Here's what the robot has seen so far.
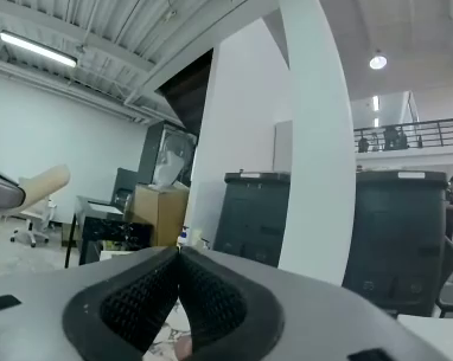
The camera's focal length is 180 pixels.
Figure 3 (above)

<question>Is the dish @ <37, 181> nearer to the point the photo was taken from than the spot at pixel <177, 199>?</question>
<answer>Yes.</answer>
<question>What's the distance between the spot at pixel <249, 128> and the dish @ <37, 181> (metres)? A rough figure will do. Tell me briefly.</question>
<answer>About 1.9m.</answer>
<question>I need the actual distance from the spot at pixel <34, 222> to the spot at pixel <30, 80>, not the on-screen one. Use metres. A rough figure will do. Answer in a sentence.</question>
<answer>I get 2.7m.</answer>
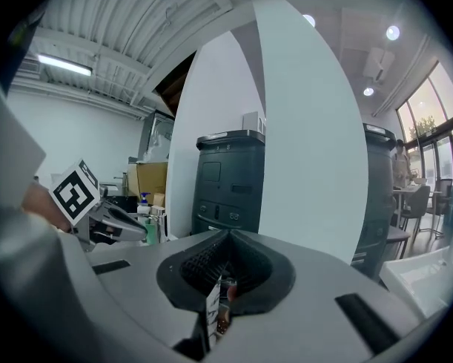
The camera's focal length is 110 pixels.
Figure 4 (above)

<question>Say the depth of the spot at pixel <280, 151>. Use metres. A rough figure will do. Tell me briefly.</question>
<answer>Roughly 0.2m.</answer>
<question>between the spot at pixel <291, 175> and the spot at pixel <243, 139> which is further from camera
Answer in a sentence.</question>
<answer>I think the spot at pixel <243, 139>.</answer>
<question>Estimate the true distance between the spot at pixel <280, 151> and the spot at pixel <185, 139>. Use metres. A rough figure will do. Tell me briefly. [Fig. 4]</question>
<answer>roughly 0.9m</answer>
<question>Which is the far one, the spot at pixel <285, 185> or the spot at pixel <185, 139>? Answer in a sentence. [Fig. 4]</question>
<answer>The spot at pixel <185, 139> is the farther one.</answer>
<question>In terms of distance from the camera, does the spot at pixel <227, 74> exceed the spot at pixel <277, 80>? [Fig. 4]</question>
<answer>Yes.</answer>
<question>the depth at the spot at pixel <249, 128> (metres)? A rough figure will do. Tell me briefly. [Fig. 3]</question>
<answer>1.8m.</answer>
